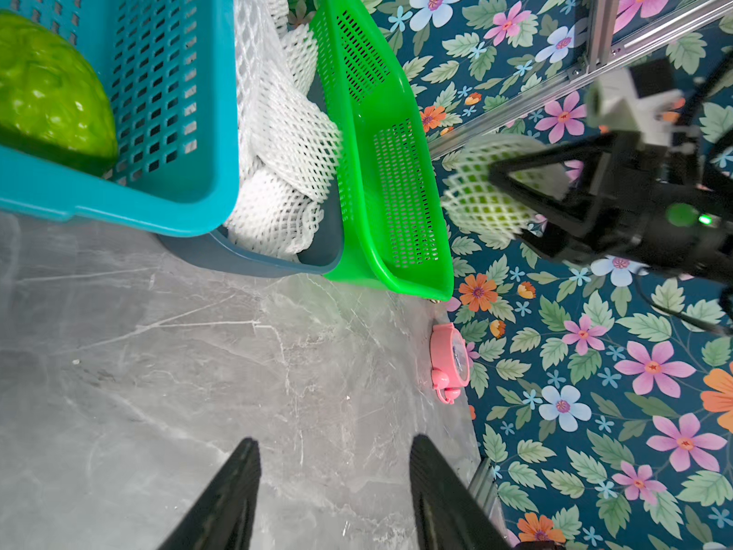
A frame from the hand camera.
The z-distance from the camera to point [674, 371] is 58.8 centimetres.
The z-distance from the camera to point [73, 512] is 14.0 centimetres.
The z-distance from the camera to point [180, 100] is 15.4 centimetres.
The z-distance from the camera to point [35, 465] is 13.3 centimetres.
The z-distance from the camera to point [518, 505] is 70.7 centimetres.
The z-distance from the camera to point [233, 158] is 14.6 centimetres.
